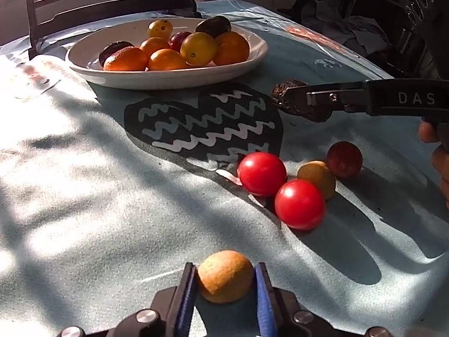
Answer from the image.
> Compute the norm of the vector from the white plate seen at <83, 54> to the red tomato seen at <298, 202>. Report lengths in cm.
about 31.7 centimetres
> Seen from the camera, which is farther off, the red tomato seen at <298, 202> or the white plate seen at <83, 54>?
the white plate
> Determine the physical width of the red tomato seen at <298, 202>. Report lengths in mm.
about 31 millimetres
